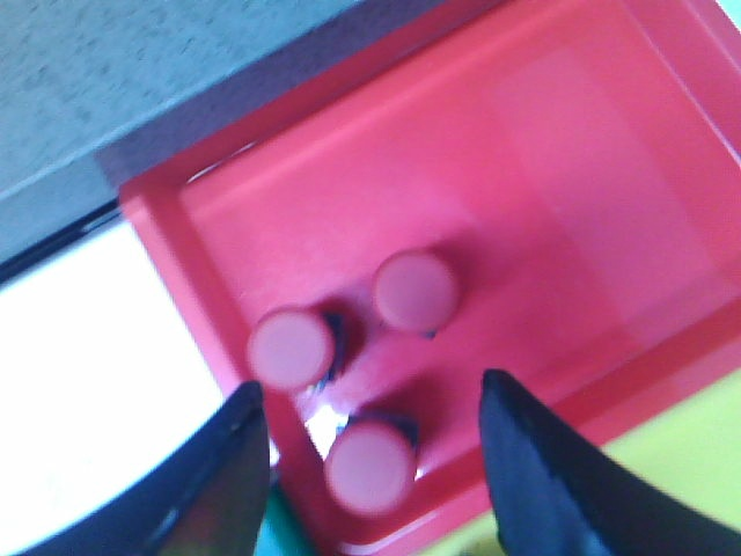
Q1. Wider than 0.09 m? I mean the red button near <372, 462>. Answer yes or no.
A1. No.

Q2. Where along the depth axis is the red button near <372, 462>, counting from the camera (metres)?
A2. The depth is 0.237 m.

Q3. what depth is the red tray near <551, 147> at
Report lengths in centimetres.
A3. Its depth is about 32.9 cm.

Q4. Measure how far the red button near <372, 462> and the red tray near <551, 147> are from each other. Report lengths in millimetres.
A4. Somewhere around 205 mm.

